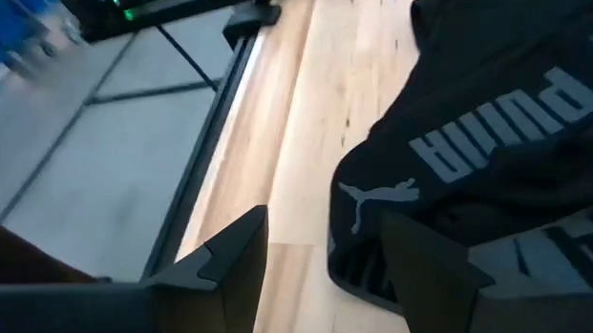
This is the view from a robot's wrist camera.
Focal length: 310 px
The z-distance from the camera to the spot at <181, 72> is 188 centimetres.
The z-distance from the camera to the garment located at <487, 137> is 12 centimetres.
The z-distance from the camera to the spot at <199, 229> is 19 centimetres.
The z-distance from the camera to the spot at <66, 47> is 286 centimetres.
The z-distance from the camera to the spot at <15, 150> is 205 centimetres.
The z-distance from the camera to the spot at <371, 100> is 20 centimetres.
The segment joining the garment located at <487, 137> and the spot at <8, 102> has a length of 347 centimetres.
